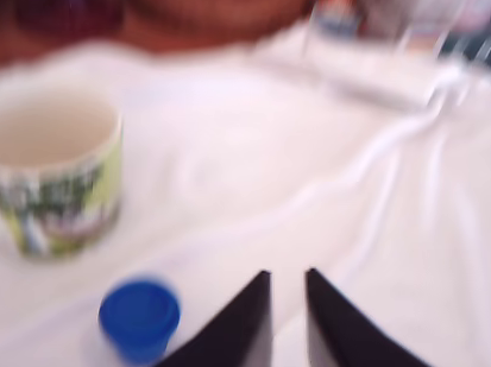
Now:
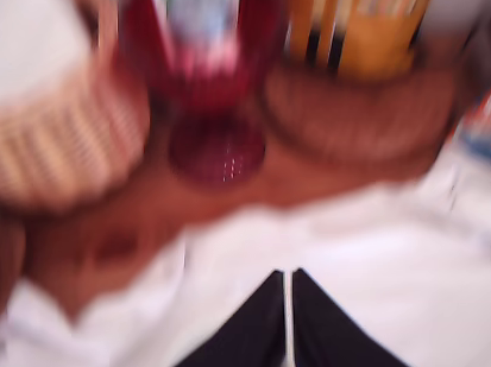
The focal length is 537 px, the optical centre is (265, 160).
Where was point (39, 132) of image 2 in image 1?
out of view
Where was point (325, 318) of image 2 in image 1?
on the gripper
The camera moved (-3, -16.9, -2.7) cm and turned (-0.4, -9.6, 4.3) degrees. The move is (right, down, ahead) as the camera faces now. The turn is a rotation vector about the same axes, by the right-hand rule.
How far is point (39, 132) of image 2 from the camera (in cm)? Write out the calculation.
Match in image 1: out of view, so can't triangulate
Estimated depth ≈ 44.8 cm
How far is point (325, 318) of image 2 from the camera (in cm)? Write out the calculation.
Match in image 1: it moves with the camera, so can't triangulate
Estimated depth ≈ 10.2 cm
